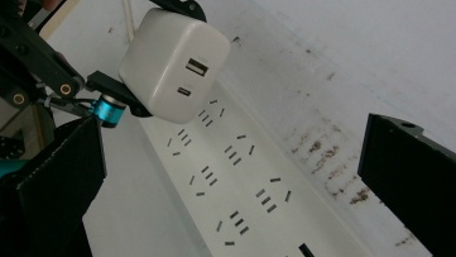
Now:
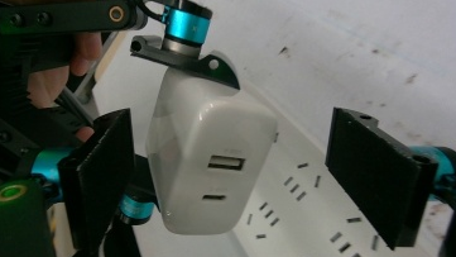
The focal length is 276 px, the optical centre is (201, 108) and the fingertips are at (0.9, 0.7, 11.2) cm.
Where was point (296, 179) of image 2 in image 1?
[234, 147]
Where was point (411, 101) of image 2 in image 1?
[327, 94]
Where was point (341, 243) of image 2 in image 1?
[264, 197]
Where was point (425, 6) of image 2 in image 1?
[347, 22]
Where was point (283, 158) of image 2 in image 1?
[225, 131]
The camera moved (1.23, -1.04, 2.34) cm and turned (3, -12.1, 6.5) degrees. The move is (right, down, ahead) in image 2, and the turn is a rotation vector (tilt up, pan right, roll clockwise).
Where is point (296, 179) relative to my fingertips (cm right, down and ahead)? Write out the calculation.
Same point in image 1: (234, 147)
Lens distortion: small
Corrected for the turn = (234, 147) rotated by (-3, 12.1, -6.5) degrees = (301, 157)
Parallax in y = 157 - 179 = -22 px
Pixels from centre = 157 - 108 = 49 px
Depth = (focal length × move down - pixels from centre × move ahead) / parallax = (276 × (-1.04) - 49 × 2.34) / (-22) = (-287.04 - 114.66) / (-22) = -401.7 / (-22) = 18.3 cm
Right of the camera = (x - centre x) × depth / focal length = (296 - 201) × 18.3 / 276 = 6.3 cm
Down from the camera = (y - centre y) × depth / focal length = (179 - 108) × 18.3 / 276 = 4.7 cm
Offset = (right, down, depth) - fingertips = (6.3, 4.7, 18.3) - (0.9, 0.7, 11.2) = (5.4, 4.0, 7.1) cm
Between the fingers? no
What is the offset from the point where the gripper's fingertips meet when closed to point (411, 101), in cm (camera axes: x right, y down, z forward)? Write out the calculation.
Same point in image 1: (327, 94)
Lens distortion: small
Corrected for the turn = (327, 94) rotated by (-3, 12.1, -6.5) degrees = (404, 88)
Parallax in y = 88 - 101 = -13 px
Pixels from centre = 88 - 108 = -20 px
Depth = (focal length × move down - pixels from centre × move ahead) / parallax = (276 × (-1.04) - (-20) × 2.34) / (-13) = (-287.04 - (-46.8)) / (-13) = -240.24 / (-13) = 18.5 cm
Right of the camera = (x - centre x) × depth / focal length = (411 - 201) × 18.5 / 276 = 14.1 cm
Down from the camera = (y - centre y) × depth / focal length = (101 - 108) × 18.5 / 276 = -0.5 cm
Offset = (right, down, depth) - fingertips = (14.1, -0.5, 18.5) - (0.9, 0.7, 11.2) = (13.2, -1.2, 7.3) cm
Between the fingers? no
